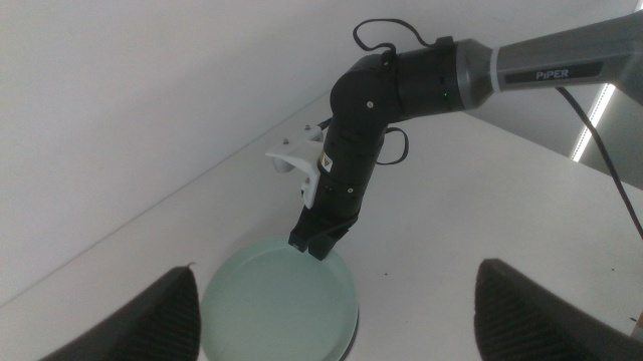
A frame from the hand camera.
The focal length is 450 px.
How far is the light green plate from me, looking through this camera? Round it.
57 centimeters
